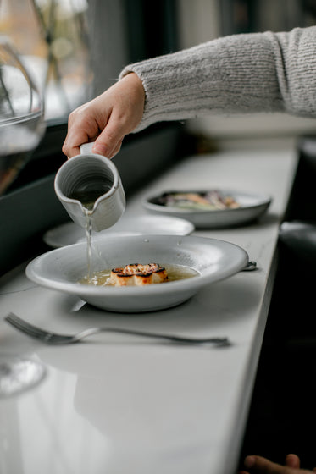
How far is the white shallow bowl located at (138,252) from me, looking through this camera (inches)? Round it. 36in.
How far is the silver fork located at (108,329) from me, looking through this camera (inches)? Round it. 28in.
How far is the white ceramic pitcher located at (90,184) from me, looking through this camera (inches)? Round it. 34in.
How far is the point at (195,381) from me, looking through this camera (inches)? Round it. 27in.
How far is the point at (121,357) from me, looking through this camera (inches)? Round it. 28in.
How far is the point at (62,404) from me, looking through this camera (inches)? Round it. 26in.
